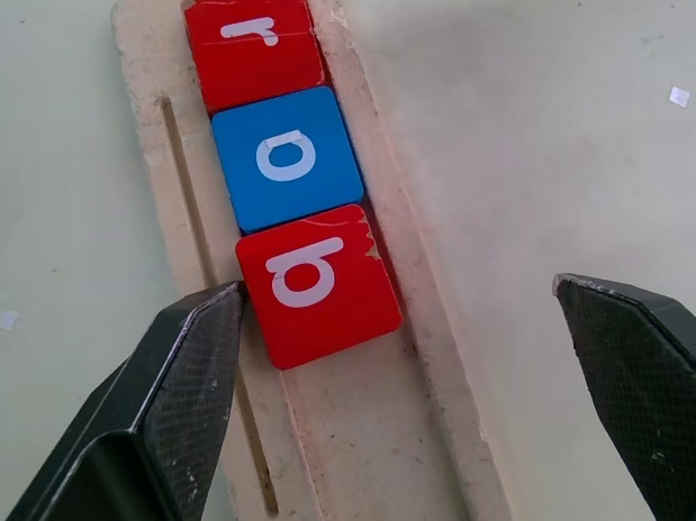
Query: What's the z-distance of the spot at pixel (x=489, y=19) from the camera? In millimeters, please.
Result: 122 mm or so.
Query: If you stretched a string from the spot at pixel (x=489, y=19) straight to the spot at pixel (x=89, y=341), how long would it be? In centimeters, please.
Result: My estimate is 13.4 cm.
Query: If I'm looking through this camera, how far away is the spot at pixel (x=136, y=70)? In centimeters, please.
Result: The spot at pixel (x=136, y=70) sits about 11.2 cm away.
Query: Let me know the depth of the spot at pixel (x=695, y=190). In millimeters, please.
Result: Estimated at 118 mm.
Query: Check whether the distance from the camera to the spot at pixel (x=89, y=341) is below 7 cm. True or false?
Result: False
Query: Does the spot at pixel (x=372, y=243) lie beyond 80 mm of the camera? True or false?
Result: True
